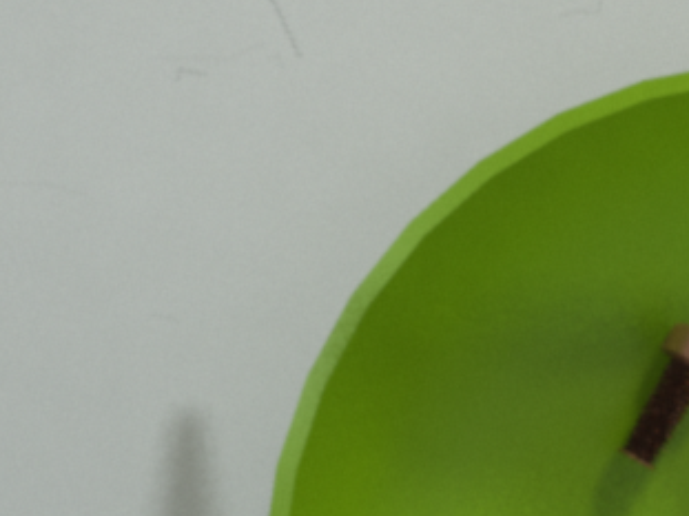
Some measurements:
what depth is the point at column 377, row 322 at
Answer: That's 144 millimetres.
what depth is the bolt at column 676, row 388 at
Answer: That's 161 millimetres.
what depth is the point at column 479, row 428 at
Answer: That's 167 millimetres.
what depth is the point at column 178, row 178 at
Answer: That's 180 millimetres.
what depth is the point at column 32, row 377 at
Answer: That's 178 millimetres.
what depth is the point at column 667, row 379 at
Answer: That's 162 millimetres.
